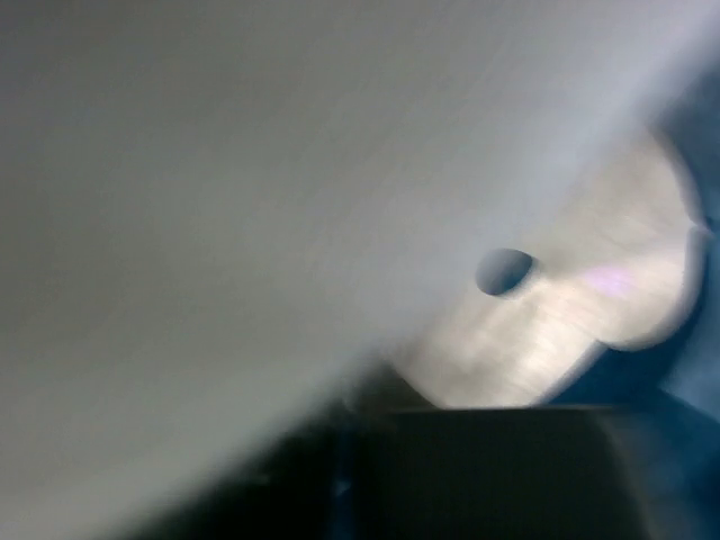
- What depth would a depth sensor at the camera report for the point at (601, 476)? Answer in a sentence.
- Relative to the camera, the point at (601, 476) sits at a depth of 3.1 cm.
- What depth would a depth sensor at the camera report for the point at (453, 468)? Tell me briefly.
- The depth of the point at (453, 468) is 3.4 cm.
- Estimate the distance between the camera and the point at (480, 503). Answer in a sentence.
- The z-distance from the camera to the point at (480, 503) is 3.0 cm.
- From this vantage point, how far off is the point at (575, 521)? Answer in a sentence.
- The photo places the point at (575, 521) at a depth of 2.9 cm.
